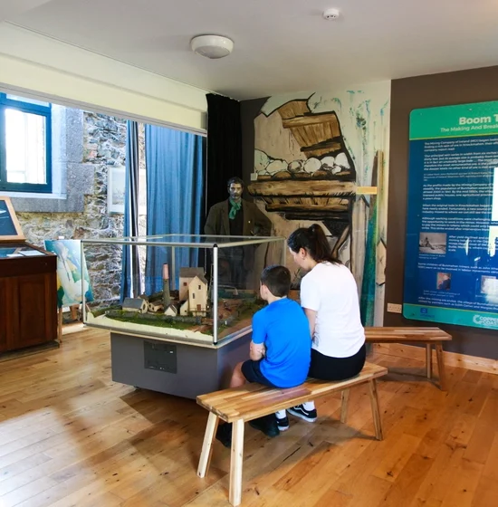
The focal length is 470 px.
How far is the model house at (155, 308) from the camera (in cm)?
284.4
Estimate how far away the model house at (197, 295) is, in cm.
266.4
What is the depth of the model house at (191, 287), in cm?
280.7
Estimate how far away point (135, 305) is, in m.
2.900
